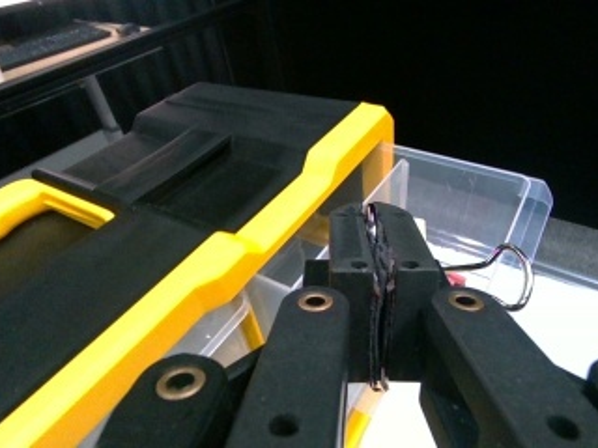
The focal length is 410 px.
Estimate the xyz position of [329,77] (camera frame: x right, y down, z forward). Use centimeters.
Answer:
(10.9, -50.8, 140.2)

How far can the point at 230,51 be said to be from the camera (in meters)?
1.358

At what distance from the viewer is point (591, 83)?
97.0 centimetres

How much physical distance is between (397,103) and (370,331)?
1342 mm

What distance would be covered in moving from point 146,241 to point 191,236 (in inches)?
0.70

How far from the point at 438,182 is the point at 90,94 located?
1569 millimetres

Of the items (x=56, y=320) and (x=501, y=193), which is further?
(x=501, y=193)

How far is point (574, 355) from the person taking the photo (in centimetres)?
41.8

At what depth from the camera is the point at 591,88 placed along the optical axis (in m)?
0.978

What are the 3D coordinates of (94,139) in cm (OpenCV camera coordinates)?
(-75.3, -31.5, 155.5)

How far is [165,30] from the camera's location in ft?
3.572

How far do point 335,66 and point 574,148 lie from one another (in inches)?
30.70

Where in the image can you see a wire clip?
(511, 271)

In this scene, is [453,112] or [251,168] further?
[453,112]

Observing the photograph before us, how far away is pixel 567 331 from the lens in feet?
1.445

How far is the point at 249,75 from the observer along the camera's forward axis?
1.408 m

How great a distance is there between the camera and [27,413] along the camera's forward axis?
0.114 meters

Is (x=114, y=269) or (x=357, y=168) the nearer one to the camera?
(x=114, y=269)
